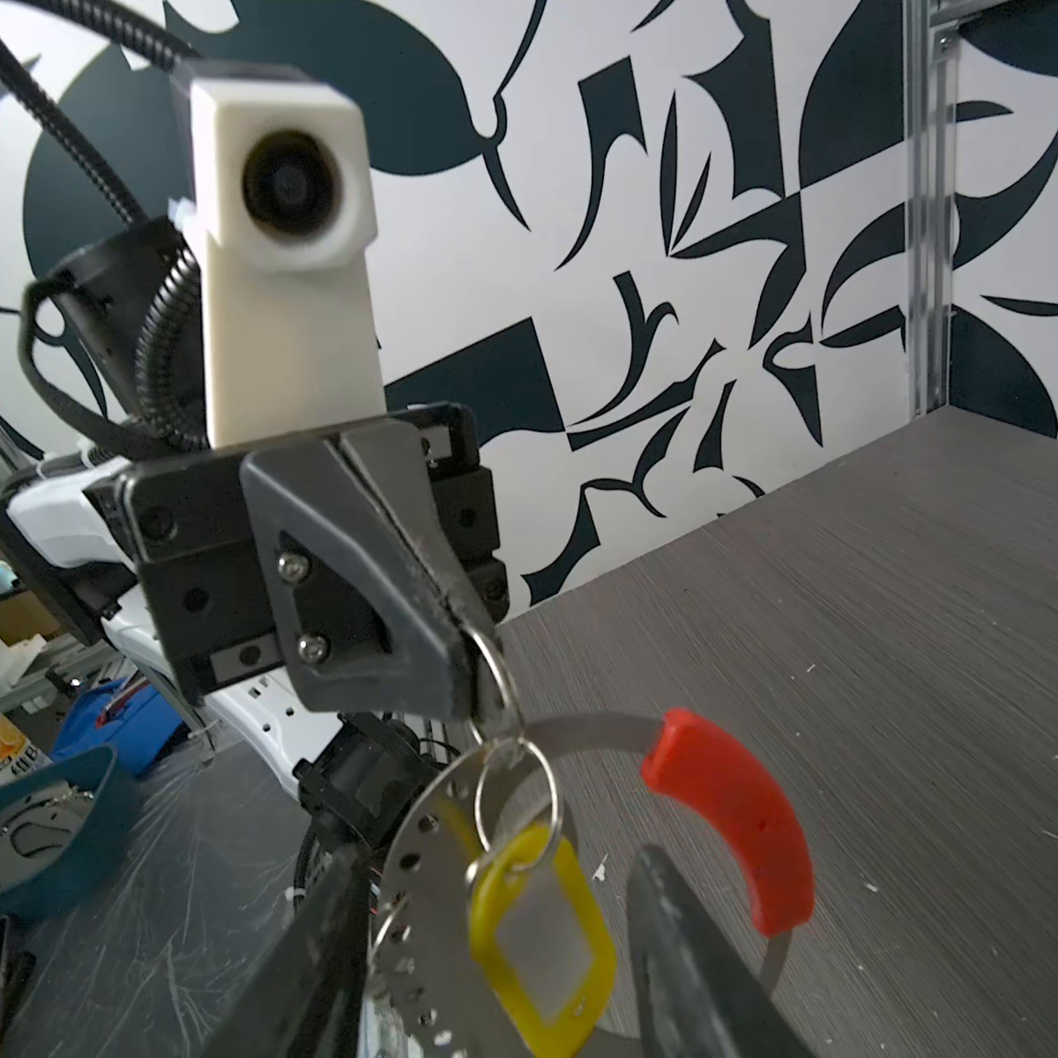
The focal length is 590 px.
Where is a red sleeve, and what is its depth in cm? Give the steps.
Position in the image: (740, 825)
Opposite edges: (663, 719), (811, 913)
Size in the image = sqrt((811 - 663)**2 + (913 - 719)**2) = 244 px
Physical size ~ 4.8 cm
Depth = focal length * physical size / size in the image = 590 * 4.8 / 244 = 11.6 cm
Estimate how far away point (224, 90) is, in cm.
11.5
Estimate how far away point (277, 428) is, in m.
0.166
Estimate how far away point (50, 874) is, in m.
0.585
